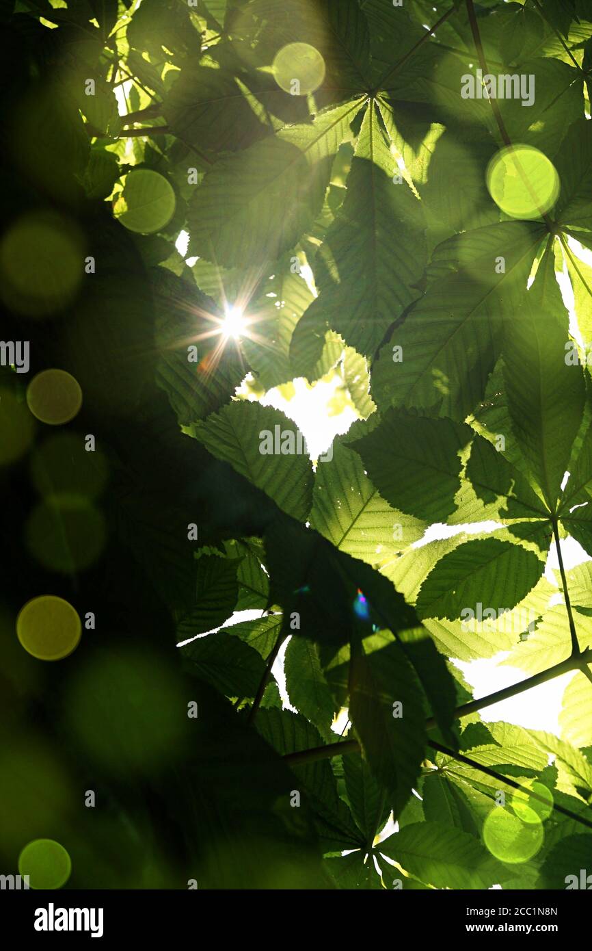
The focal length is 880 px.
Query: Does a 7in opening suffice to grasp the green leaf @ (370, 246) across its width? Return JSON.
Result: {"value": true}
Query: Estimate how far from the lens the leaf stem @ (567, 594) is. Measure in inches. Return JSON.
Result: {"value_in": 22.7}
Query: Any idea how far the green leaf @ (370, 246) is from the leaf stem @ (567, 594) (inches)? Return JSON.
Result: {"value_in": 10.8}
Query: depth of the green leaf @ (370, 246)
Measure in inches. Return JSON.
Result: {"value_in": 24.5}
